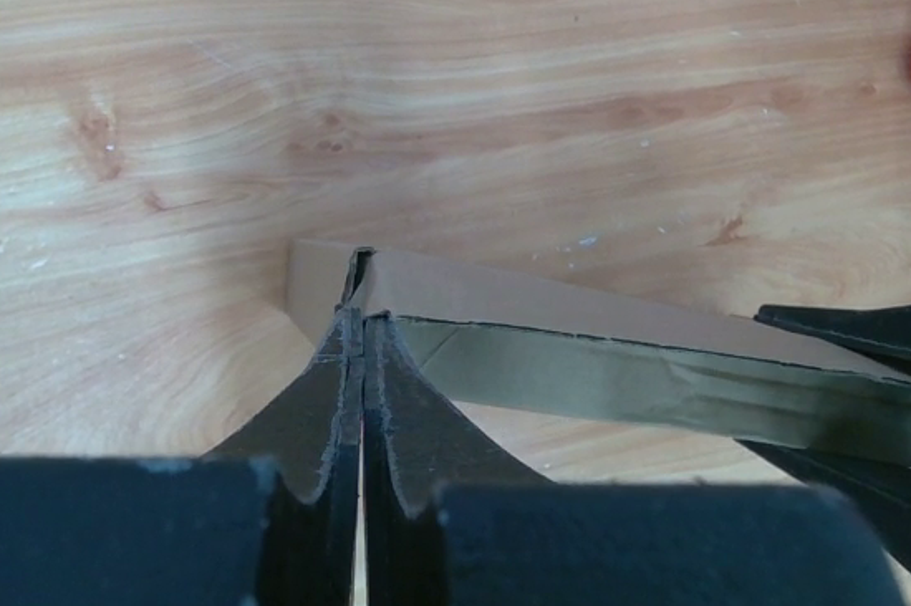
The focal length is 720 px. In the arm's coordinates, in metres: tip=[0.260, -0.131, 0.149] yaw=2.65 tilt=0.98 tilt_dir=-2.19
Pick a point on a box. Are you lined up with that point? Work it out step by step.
Box: pixel (648, 353)
Where the gripper would land if it went straight down: (293, 312)
Error right in the picture ≈ 0.074 m
Error up in the picture ≈ -0.007 m
Picture right, in the arm's axes = (cos(yaw), sin(yaw)) = (cos(2.65), sin(2.65)) = (-0.882, 0.472)
Picture up, in the arm's axes = (-sin(yaw), cos(yaw)) = (-0.472, -0.882)
Move = error right × picture right + error up × picture up = 0.074 × (-0.882, 0.472) + (-0.007) × (-0.472, -0.882) = (-0.062, 0.041) m
Goal = tip + move = (0.260, -0.131) + (-0.062, 0.041) = (0.198, -0.090) m
Distance to move = √((-0.062)² + 0.041²) = 0.074 m
Lined up (within 0.02 m)? 0.074 ≥ 0.02, so no
